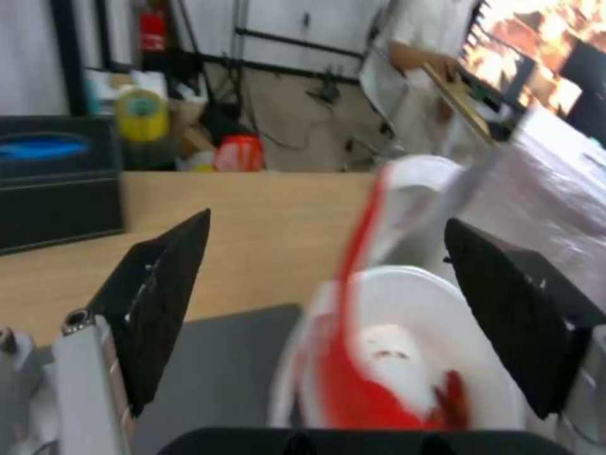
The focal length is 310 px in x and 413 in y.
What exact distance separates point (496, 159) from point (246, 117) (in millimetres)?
2090

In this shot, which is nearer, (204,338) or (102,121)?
(204,338)

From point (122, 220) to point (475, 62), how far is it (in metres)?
1.358

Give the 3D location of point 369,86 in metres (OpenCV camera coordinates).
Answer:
(0.451, -0.713, 2.033)

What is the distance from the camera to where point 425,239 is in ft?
1.196

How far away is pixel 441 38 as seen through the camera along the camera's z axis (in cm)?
180.5

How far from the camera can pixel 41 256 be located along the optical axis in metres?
0.436

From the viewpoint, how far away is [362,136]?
2770 mm

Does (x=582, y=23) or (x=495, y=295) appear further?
(x=582, y=23)

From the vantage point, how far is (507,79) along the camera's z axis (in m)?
1.225

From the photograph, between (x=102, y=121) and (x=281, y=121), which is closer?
(x=102, y=121)

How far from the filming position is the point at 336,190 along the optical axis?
731mm

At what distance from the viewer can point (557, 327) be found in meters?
0.076

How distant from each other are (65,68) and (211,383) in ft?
1.713

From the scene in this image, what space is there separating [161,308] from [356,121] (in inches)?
116.91

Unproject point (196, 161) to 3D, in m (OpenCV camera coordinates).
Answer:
(-0.573, -0.272, 1.646)

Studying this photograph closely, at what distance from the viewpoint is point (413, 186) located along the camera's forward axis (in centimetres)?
31.4
